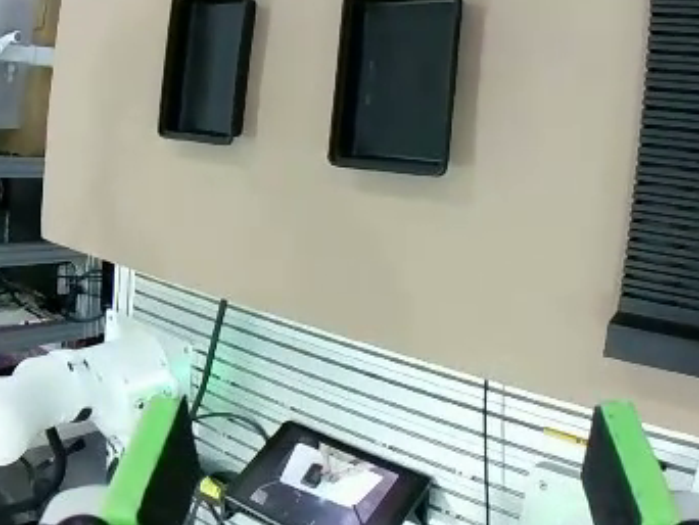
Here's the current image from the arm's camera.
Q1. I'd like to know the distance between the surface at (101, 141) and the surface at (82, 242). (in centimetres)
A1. About 16.0 centimetres

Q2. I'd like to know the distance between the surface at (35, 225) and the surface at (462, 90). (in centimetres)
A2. About 214.9 centimetres

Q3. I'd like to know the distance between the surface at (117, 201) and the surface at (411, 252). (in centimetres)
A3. About 49.8 centimetres

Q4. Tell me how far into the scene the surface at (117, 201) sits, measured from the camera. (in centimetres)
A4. About 102.6 centimetres

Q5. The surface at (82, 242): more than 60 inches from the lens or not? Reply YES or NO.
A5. NO

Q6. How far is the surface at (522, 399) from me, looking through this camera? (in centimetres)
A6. About 82.4 centimetres

